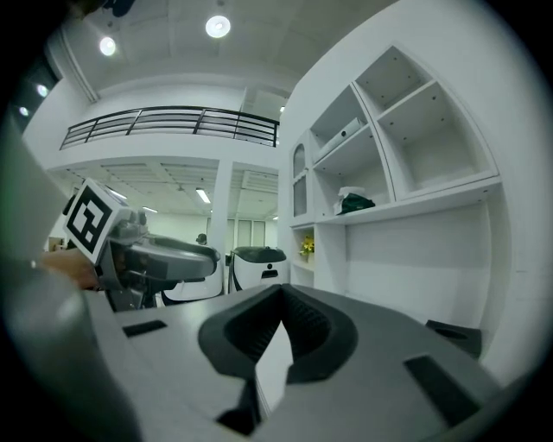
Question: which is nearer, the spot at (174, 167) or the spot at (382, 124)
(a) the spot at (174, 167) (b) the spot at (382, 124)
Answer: (b) the spot at (382, 124)

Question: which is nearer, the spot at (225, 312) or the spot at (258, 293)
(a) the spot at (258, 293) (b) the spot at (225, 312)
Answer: (b) the spot at (225, 312)

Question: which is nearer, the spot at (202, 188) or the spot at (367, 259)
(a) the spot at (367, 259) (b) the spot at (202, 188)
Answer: (a) the spot at (367, 259)

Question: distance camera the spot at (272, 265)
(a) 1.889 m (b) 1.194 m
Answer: (b) 1.194 m

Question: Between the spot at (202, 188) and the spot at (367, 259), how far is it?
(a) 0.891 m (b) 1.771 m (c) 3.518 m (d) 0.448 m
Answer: (c) 3.518 m

